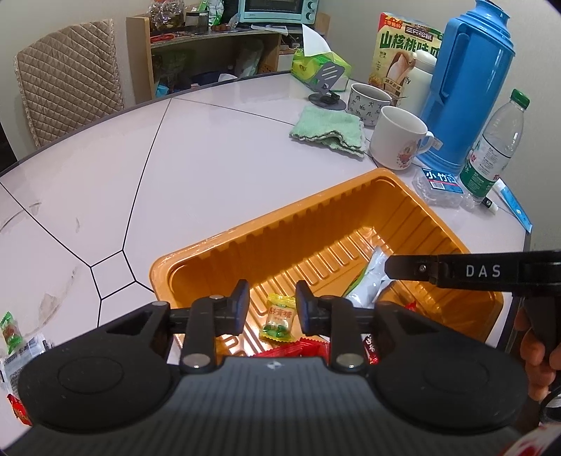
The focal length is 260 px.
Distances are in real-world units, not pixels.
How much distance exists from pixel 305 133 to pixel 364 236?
204 millimetres

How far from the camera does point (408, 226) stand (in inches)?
10.66

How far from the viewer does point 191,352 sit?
6.3 cm

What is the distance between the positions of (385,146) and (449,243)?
7.85 inches

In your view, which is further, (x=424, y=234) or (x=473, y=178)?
(x=473, y=178)

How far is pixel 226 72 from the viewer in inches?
47.88

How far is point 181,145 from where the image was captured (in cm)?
38.6

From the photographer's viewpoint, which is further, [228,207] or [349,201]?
[228,207]

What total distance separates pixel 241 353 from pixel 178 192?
0.215 m

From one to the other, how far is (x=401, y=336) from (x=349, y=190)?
20.6 centimetres

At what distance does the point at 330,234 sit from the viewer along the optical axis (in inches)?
10.93

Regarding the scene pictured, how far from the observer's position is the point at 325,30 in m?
1.074

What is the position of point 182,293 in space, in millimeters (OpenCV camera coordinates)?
(-71, 55, 190)

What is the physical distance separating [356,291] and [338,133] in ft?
0.878

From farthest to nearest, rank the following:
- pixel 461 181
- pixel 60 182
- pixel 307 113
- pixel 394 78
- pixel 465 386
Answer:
pixel 394 78
pixel 307 113
pixel 461 181
pixel 60 182
pixel 465 386

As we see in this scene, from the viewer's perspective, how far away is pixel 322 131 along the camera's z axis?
1.335ft

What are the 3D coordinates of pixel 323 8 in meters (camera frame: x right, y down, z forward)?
(0.255, -1.100, 1.001)

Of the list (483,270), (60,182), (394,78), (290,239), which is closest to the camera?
(483,270)

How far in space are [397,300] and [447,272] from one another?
0.500 feet

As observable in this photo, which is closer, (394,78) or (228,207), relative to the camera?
(228,207)

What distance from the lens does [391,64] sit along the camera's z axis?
0.492 meters

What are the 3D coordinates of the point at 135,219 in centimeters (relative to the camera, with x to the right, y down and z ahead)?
(-16.7, -0.3, 28.6)

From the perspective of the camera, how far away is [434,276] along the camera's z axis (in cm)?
13.1
